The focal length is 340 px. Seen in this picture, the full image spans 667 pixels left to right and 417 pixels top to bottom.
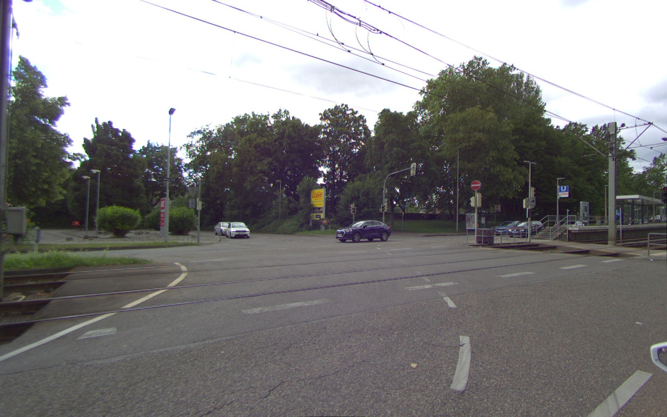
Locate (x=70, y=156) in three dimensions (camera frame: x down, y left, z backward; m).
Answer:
(-2.84, 14.50, -18.66)

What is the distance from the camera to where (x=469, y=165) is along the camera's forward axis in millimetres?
43586

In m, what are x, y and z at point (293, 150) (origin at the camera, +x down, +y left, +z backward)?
(-8.67, 6.28, -50.81)

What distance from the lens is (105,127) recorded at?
144ft

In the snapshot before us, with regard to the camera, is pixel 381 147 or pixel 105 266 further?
pixel 381 147

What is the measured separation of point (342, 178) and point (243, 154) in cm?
1674

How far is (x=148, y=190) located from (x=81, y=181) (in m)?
32.9

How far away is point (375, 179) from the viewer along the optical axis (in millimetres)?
41811

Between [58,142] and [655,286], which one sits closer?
[655,286]

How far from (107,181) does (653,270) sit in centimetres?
4924

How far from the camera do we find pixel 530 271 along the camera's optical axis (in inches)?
339

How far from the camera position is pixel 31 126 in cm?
1727

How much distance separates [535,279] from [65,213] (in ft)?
230

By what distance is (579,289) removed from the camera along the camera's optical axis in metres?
6.72

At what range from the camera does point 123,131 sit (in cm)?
4436

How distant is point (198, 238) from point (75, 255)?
1495cm

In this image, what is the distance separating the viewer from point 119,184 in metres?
43.8

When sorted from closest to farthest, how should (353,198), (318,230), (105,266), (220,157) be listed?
(105,266), (318,230), (353,198), (220,157)

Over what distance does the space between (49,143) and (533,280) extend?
23.2 meters

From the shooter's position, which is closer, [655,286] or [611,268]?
[655,286]

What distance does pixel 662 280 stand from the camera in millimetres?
7862

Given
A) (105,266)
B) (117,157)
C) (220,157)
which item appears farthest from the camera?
(220,157)

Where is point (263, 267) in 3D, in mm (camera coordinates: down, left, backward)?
(1341, 1808, -8479)
